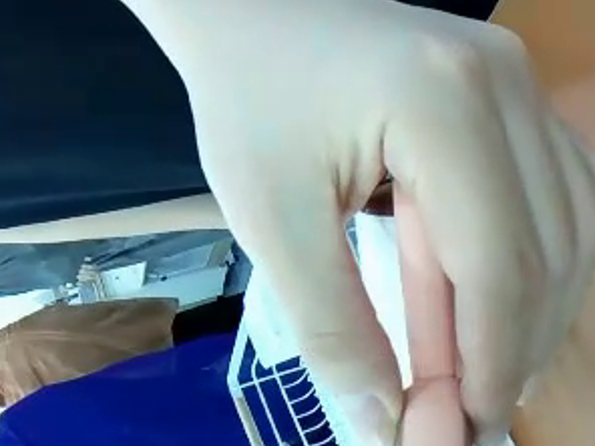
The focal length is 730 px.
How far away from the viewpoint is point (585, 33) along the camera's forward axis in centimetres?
46.5

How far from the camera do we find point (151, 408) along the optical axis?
206.7 centimetres

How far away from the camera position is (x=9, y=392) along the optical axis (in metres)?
2.181

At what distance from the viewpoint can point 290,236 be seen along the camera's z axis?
21.7 cm

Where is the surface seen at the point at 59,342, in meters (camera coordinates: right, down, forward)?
(-0.798, 0.373, 2.311)

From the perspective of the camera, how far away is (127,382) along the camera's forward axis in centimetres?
209.9

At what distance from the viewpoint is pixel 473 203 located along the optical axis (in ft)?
0.636

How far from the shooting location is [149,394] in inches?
82.25

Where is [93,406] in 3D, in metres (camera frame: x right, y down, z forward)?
(-0.601, 0.511, 2.005)

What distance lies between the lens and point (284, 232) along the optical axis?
21.7 cm

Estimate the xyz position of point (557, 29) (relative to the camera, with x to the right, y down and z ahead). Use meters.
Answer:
(0.182, -0.145, 0.490)

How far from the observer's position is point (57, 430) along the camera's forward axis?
75.35 inches

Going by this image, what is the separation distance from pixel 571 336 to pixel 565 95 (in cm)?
19.2
